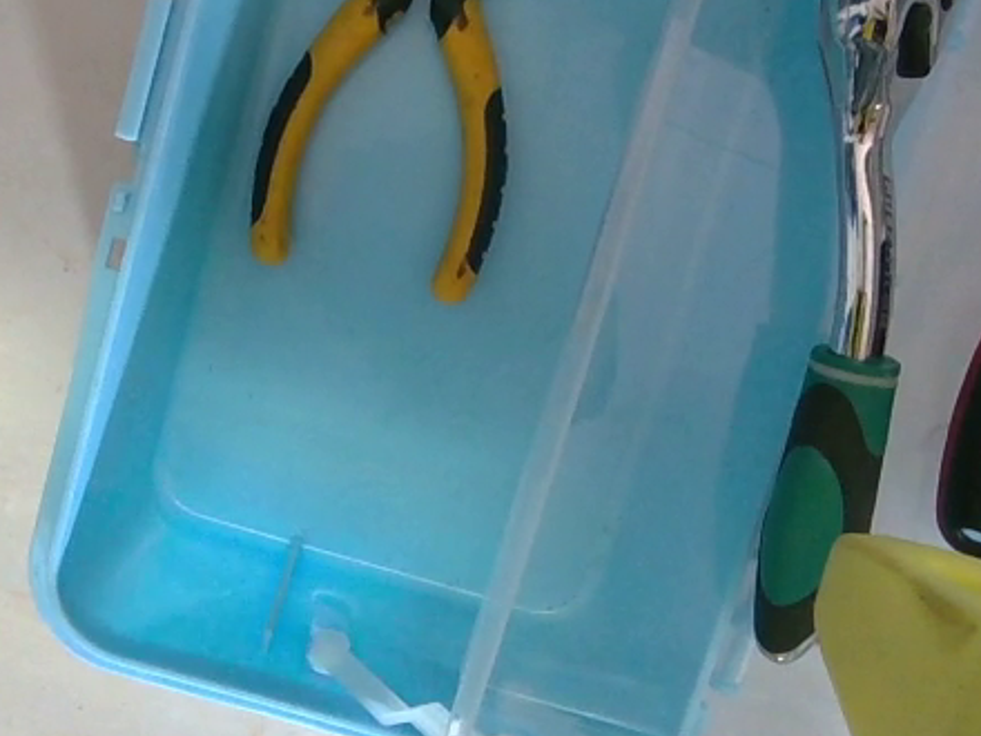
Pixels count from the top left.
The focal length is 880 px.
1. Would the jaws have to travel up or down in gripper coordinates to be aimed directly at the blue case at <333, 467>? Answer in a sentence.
In the gripper's frame, pointing straight at the blue case at <333, 467> requires the gripper to move down.
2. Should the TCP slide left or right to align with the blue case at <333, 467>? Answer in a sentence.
The blue case at <333, 467> is positioned to the gripper's left.
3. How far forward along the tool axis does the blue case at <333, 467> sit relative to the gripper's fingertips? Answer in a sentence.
Along where the gripper points, the separation between its tips and the blue case at <333, 467> is 14 cm.
